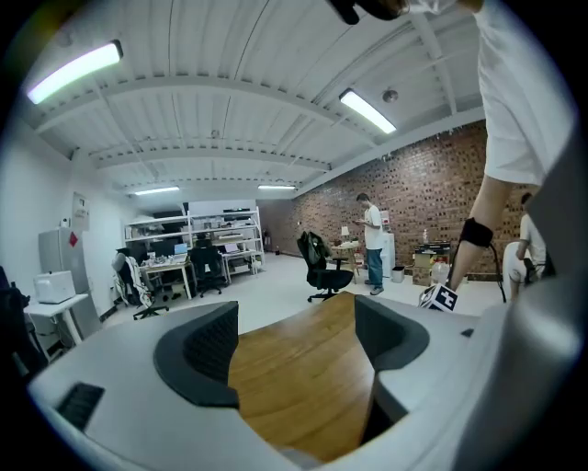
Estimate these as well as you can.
**Which is at less depth: point (268, 194) or point (398, 170)?**
Comparing how far point (268, 194) and point (398, 170) are from the camera, the nearer is point (398, 170).

**Is point (264, 170) farther from the camera than point (358, 141), or is it the other way around?**
Given point (264, 170) and point (358, 141), the farther one from the lens is point (264, 170).

**What's the z-distance of the person at pixel (372, 240) from the camera in meters?**
The camera sees the person at pixel (372, 240) at a depth of 1.91m.

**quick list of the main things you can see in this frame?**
people, office chairs, desks, shelves, fridge, wooden surface, gripper jaws

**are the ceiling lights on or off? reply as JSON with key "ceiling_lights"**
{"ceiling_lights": "on"}

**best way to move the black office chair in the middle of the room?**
push it by the backrest, slowly

**What's the camera depth reading for point (405, 205) in meters?**
Looking through the camera, point (405, 205) is about 2.18m away.

